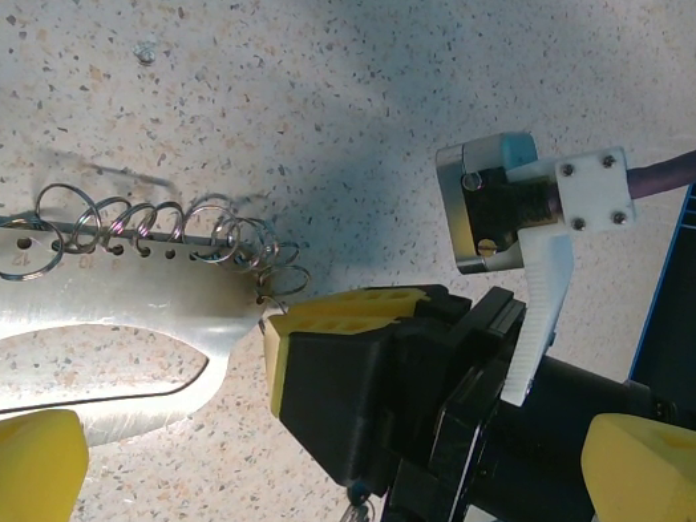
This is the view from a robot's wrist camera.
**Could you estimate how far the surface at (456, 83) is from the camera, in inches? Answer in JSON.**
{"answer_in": 11.2}

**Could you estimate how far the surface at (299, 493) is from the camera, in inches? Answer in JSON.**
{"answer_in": 11.2}

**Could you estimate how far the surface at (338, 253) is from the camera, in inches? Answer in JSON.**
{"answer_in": 10.2}

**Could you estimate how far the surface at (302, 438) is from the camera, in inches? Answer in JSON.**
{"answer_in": 7.3}

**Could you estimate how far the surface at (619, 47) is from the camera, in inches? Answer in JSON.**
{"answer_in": 16.1}

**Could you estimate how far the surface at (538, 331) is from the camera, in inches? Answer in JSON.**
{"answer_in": 5.8}

